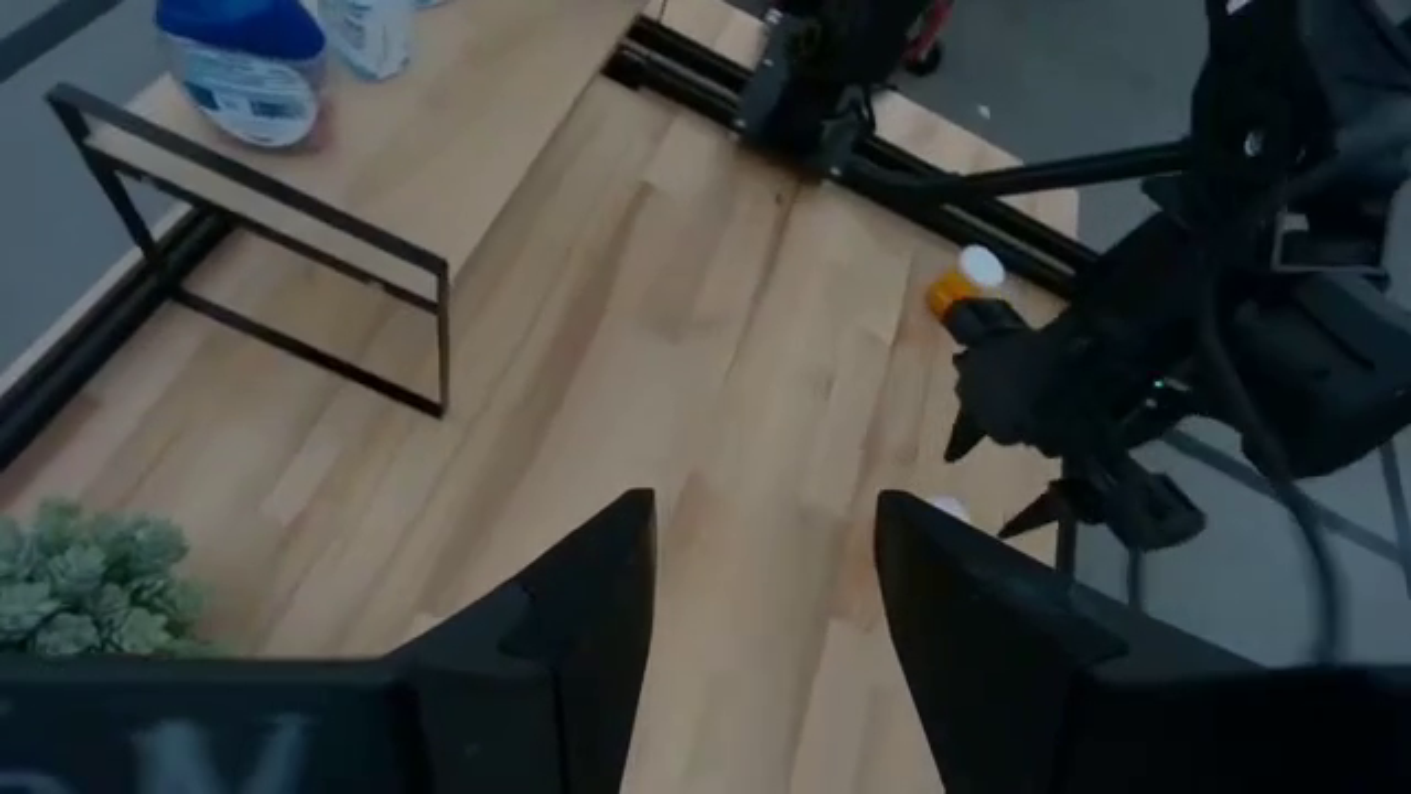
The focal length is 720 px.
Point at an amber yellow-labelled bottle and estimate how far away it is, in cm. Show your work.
Position in the image: (973, 279)
Endpoints: (927, 296), (1000, 260)
Apparent size = sqrt((1000 - 927)^2 + (296 - 260)^2) = 81 px
Real size: about 7.6 cm
Depth = focal length * real size / apparent size = 720 * 7.6 / 81 = 67.6 cm
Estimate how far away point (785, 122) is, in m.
0.713
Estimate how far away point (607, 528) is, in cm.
9.0
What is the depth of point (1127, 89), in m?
2.774
